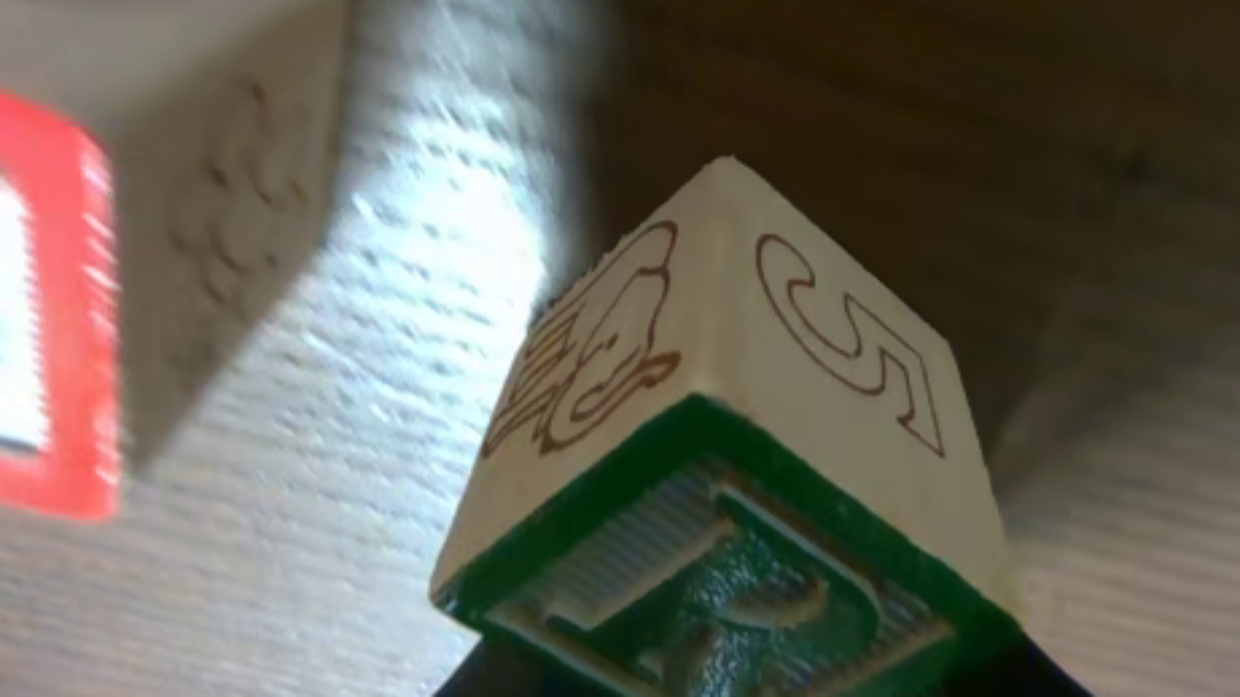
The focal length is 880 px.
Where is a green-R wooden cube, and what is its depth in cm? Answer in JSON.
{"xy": [722, 536], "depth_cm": 5.5}
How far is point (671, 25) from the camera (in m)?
0.068
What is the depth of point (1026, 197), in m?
0.074
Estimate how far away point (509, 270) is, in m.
0.081
